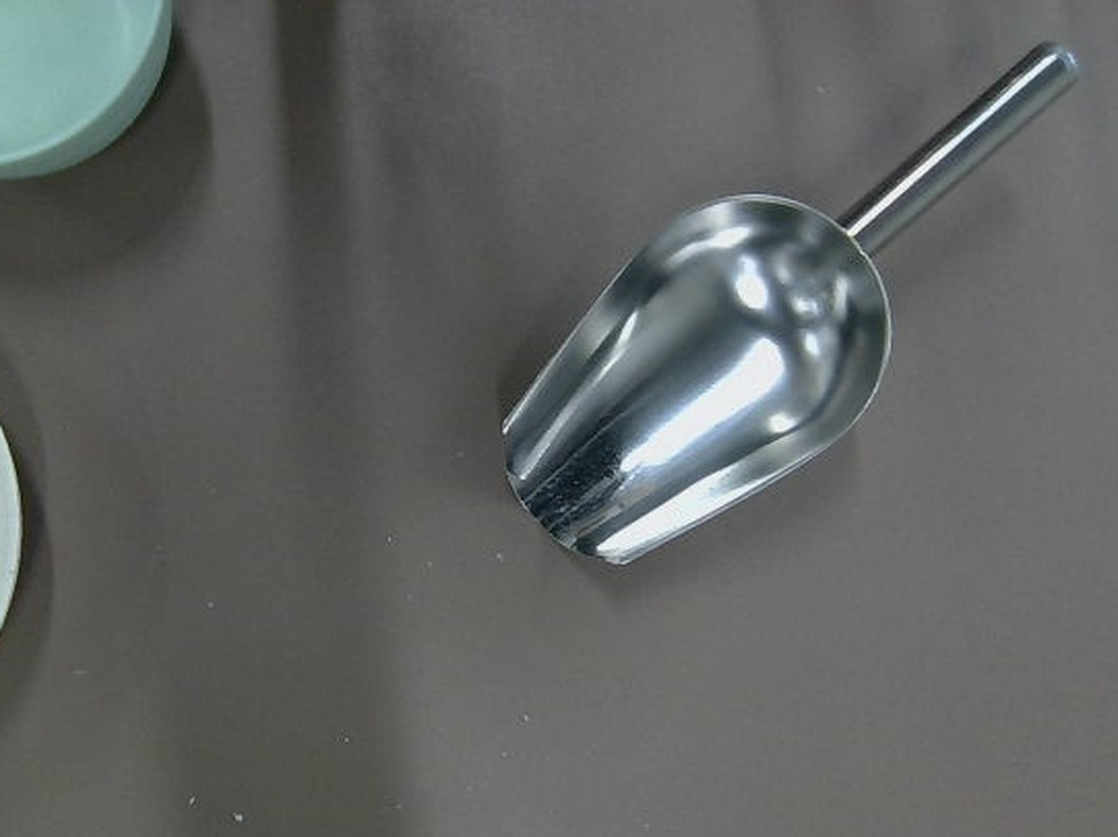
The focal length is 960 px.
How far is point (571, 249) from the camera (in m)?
0.381
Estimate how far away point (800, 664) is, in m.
0.370
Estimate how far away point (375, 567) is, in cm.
37.6
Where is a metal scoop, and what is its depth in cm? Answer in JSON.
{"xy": [730, 352], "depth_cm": 35.3}
